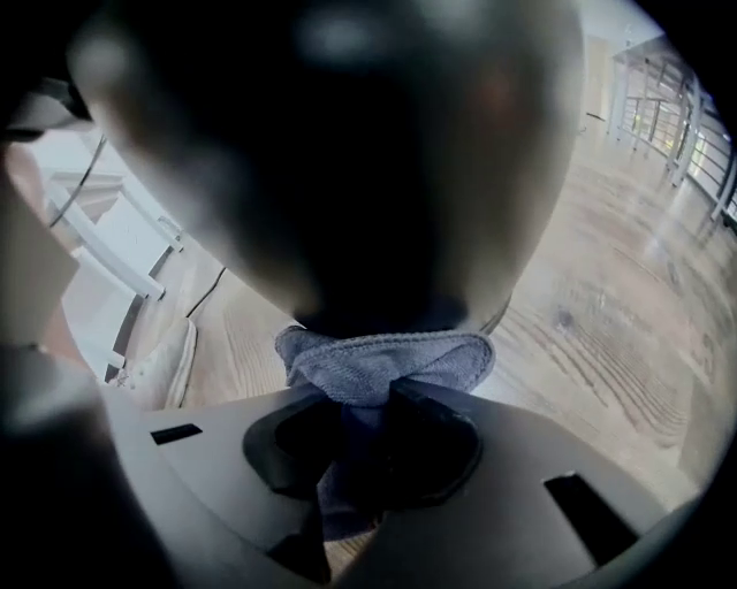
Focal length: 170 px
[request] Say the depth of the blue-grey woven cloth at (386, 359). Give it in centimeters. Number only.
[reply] 8.5
